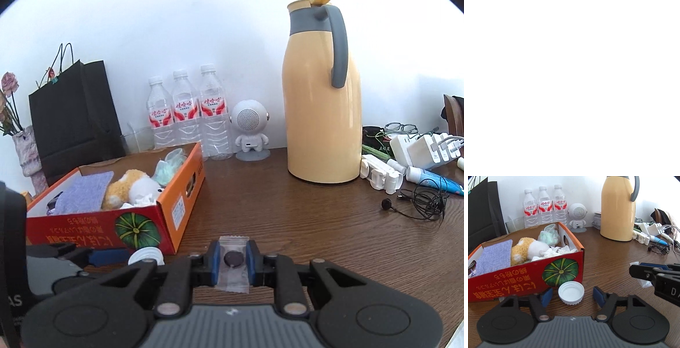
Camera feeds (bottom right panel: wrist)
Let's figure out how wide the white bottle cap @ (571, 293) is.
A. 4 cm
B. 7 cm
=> A
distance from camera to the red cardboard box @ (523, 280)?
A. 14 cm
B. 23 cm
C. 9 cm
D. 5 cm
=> A
